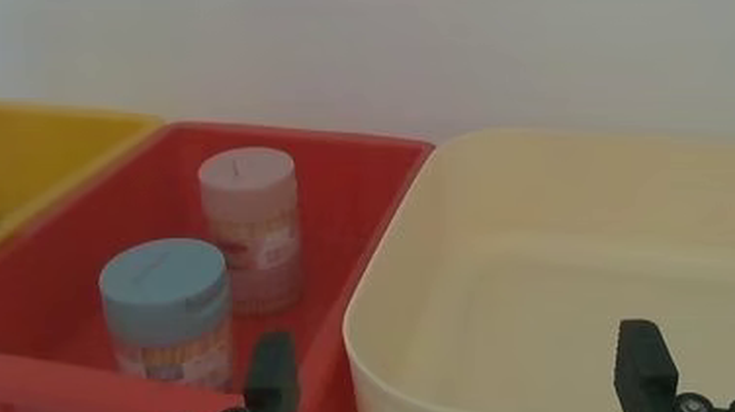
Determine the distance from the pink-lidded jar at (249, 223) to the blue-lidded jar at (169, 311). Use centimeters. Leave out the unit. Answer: 9.5
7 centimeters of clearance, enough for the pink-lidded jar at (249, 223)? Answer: Yes
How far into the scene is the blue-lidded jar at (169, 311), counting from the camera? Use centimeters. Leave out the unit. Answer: 29.7
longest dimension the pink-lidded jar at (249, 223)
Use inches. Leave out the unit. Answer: 3.5
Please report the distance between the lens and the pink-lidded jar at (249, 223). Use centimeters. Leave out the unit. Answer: 38.6
